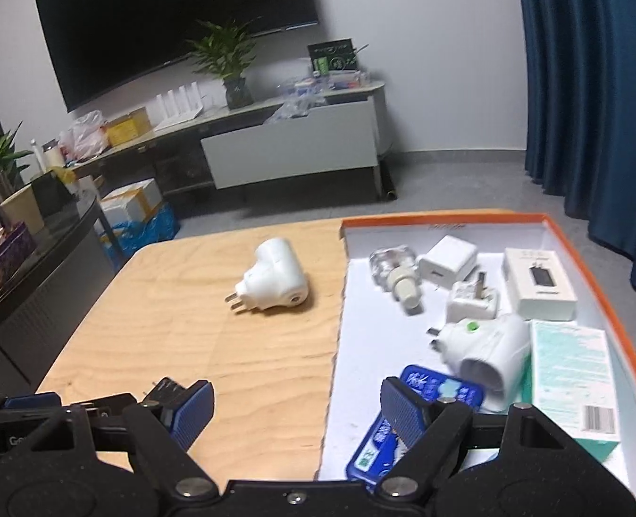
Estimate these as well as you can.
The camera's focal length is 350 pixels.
Along the camera's viewing axis, the blue box at <368, 456> is 0.17 metres out.
The orange-rimmed white tray at <587, 272> is at a depth of 0.24 metres.
The point at <135, 87> is at a depth of 1.45 metres.
The point at <248, 403> is at a depth of 0.25 metres.
The camera sees the point at <61, 112> at a depth of 1.51 metres.
